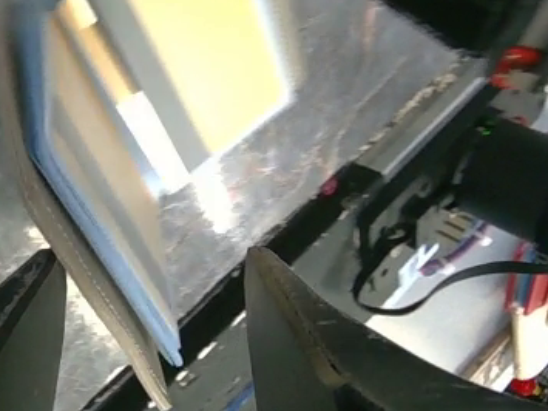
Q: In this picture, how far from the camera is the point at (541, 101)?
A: That's 0.492 metres.
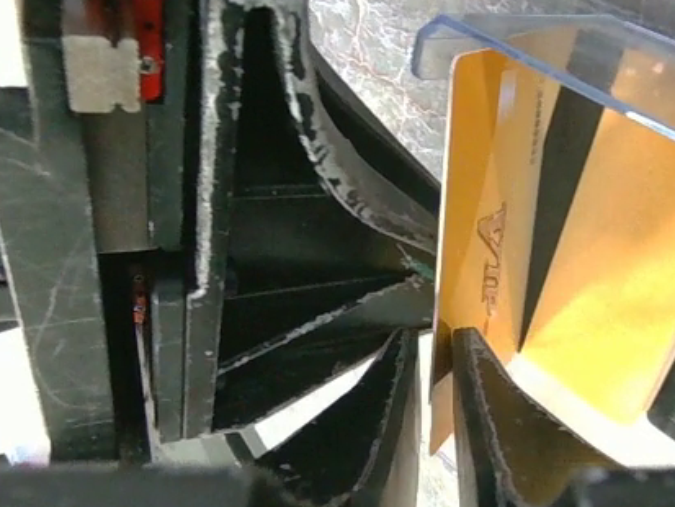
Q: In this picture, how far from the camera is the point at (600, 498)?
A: That's 0.031 metres.
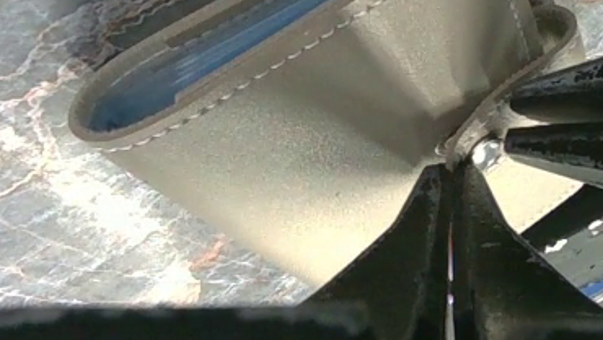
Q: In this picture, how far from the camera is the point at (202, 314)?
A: That's 0.036 metres.
